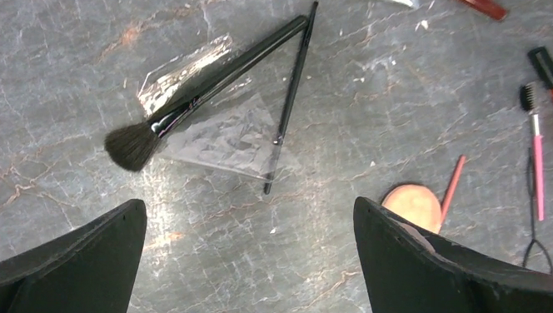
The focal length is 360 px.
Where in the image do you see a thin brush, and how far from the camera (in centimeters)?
[290,94], 30.3 centimeters

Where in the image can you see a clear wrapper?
(227, 140)

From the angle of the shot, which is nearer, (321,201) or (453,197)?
(321,201)

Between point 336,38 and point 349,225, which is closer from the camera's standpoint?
point 336,38

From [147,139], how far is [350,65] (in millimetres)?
179

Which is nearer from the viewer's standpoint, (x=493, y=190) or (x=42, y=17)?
(x=42, y=17)

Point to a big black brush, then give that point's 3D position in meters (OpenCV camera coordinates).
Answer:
[202,94], at (-0.059, -0.049, 0.285)

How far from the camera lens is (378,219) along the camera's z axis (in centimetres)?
12.2

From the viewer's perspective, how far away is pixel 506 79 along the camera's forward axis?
341 millimetres

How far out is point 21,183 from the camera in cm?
27.4

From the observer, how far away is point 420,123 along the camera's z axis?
0.33 metres

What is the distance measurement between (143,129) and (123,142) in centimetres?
1.8

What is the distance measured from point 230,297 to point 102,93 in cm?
20.6

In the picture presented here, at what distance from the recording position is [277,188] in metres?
0.31

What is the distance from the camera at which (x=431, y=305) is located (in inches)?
3.43

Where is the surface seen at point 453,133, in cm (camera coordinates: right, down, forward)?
(16.1, -2.1, 33.9)

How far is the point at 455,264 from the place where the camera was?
0.272 feet

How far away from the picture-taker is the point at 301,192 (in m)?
0.32

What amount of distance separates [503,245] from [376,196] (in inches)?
5.69

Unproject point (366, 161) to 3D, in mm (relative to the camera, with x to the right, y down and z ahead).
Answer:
(80, 5, 327)
